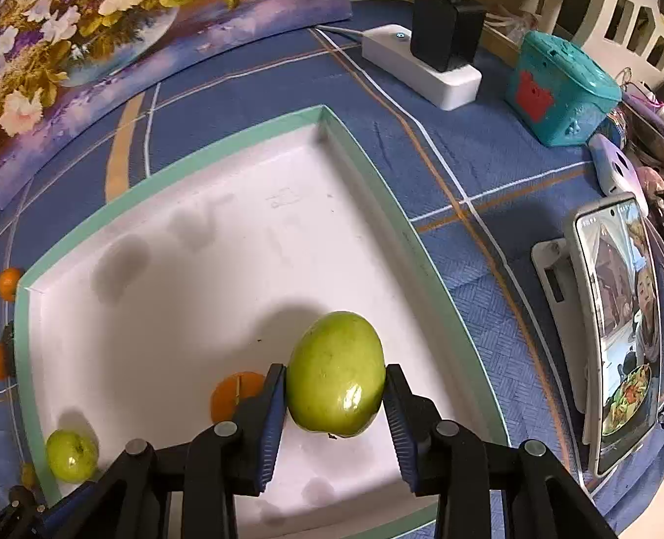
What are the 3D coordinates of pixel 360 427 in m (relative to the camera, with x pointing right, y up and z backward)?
(0.010, -0.056, -0.097)

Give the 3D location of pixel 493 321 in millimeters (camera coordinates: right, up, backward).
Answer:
(88, -27, -146)

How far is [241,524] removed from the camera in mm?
113

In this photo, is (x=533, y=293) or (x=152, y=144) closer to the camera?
(x=533, y=293)

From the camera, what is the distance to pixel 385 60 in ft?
0.729

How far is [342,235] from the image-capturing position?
0.554 feet

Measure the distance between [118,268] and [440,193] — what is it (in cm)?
22.2

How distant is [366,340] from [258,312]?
0.238 ft

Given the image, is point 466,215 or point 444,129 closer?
point 466,215

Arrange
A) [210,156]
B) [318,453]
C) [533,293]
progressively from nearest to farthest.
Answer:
[318,453]
[533,293]
[210,156]

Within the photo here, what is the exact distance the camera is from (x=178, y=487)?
56 millimetres

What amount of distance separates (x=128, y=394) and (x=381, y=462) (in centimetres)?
15.2

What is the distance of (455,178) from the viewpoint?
0.178 metres

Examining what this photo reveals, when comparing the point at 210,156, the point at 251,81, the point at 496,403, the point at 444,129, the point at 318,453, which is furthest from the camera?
the point at 251,81

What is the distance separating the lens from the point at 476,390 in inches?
4.61

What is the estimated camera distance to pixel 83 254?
0.577ft

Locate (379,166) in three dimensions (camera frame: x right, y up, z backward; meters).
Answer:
(0.030, 0.066, -0.185)

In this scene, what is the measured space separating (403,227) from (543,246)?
0.333 feet

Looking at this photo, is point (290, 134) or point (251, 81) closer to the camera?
point (290, 134)

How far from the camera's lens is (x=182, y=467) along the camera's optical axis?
0.059 m

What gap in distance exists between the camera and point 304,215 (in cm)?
17.6

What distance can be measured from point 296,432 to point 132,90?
1.291 feet

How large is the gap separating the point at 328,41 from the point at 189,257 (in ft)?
0.889
